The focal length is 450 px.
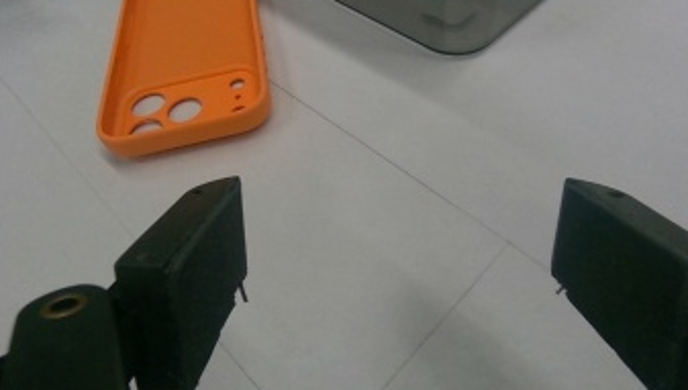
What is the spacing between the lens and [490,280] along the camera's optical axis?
0.15m

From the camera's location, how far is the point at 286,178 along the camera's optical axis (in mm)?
185

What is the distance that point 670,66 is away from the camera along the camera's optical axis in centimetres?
19.4

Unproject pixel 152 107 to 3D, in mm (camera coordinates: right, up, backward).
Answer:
(-92, 42, -216)

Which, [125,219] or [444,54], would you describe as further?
[444,54]

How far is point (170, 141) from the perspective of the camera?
7.61 inches

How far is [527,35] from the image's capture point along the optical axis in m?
0.21

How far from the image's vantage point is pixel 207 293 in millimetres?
78

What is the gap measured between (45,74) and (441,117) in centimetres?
21.1

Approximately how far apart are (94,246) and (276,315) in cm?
8.2

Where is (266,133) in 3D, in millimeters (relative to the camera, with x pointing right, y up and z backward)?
(-35, 28, -200)

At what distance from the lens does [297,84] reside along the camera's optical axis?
215 millimetres

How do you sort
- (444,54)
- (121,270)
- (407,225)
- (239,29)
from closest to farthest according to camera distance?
(121,270) < (407,225) < (444,54) < (239,29)

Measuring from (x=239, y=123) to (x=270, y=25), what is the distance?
0.264ft

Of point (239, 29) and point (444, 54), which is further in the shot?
point (239, 29)

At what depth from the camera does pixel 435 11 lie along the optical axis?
0.697ft

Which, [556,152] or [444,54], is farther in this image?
[444,54]

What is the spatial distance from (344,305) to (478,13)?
15.7 centimetres

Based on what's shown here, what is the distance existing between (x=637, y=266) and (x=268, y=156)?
0.487 ft

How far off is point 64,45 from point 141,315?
0.817ft

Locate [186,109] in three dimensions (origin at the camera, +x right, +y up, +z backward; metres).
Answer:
(-0.074, 0.041, -0.212)

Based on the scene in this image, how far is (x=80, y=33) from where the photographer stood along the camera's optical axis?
25.8cm

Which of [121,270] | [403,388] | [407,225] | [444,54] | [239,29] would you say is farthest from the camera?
[239,29]
